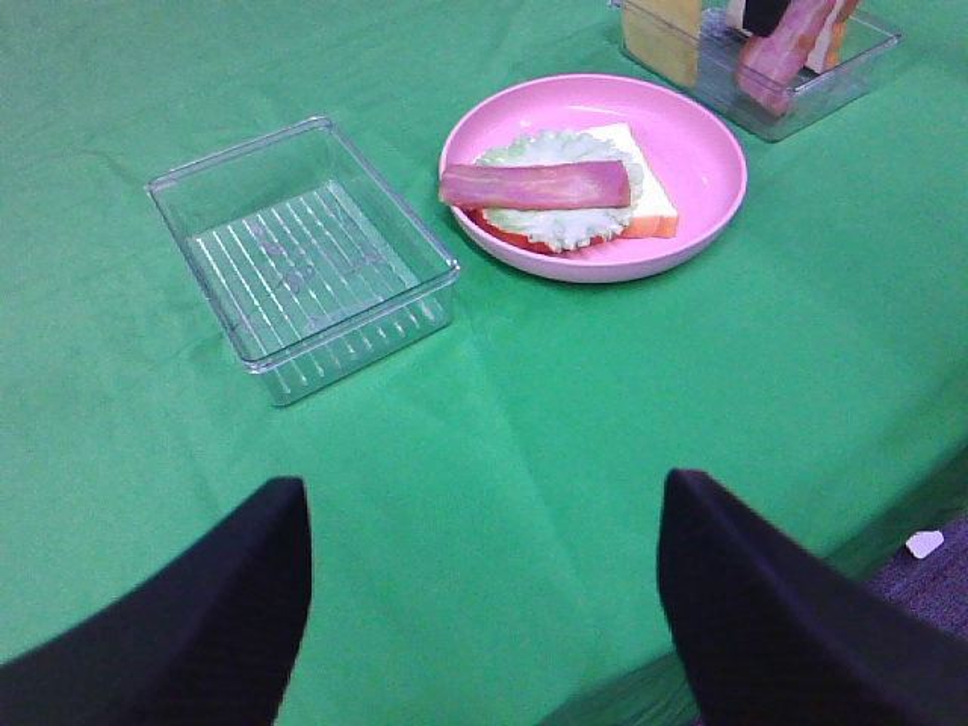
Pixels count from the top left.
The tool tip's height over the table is 24.4 cm.
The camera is 35.7 cm above the table.
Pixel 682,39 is 4.4 cm above the table.
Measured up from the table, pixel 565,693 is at 0.0 cm.
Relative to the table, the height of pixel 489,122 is 2.3 cm.
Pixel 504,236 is 2.0 cm above the table.
